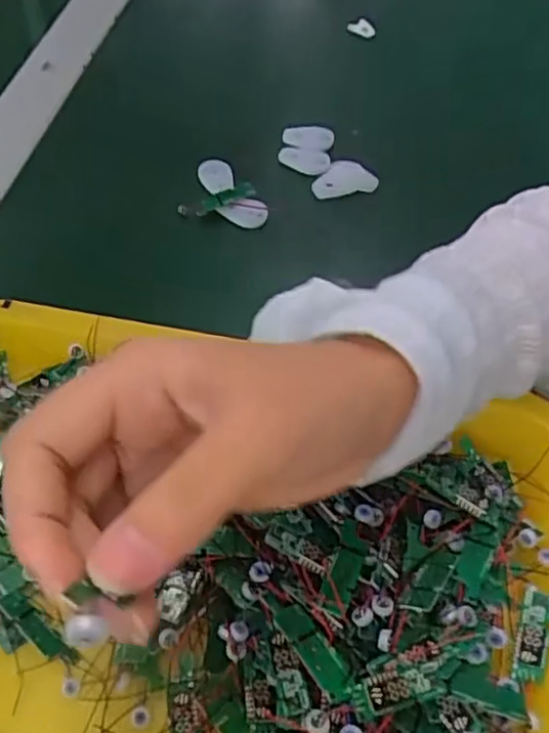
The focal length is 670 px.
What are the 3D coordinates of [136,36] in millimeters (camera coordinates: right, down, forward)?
(-123, -293, 606)

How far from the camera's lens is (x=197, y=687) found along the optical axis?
261 millimetres

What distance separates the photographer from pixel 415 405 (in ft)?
0.673

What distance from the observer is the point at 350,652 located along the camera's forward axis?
0.835 ft

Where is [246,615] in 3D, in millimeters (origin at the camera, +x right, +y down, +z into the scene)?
(-11, 100, 265)

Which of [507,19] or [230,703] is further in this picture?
[507,19]

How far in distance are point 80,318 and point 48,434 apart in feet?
0.671

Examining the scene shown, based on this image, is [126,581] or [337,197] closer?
[126,581]

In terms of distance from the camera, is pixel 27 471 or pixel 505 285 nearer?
pixel 27 471

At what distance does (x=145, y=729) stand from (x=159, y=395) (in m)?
0.163

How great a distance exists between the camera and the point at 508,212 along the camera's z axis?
1.029ft

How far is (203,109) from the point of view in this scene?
2.146 ft

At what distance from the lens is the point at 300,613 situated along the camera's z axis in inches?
10.04

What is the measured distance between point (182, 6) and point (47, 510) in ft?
2.024

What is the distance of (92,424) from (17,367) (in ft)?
0.714

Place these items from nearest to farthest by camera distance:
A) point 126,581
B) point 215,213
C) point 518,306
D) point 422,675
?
point 126,581
point 422,675
point 518,306
point 215,213

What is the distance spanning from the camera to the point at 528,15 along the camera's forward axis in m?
0.871

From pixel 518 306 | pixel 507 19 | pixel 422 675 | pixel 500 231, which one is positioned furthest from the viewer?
pixel 507 19

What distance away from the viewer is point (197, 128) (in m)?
0.663

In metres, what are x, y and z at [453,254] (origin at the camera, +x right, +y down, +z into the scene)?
(0.072, -0.045, 0.275)

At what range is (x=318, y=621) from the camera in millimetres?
254

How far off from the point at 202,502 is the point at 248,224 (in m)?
0.317
